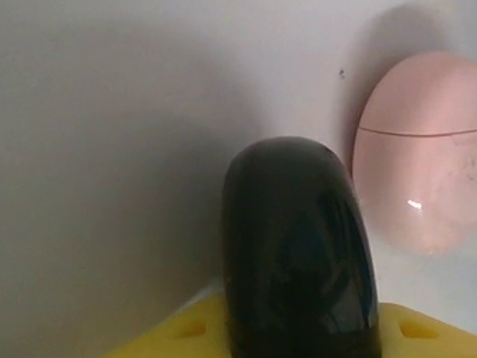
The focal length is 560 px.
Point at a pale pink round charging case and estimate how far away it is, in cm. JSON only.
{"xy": [429, 142], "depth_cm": 12.1}
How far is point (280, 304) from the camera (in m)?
0.065
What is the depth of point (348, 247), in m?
0.070
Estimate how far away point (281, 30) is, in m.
0.110
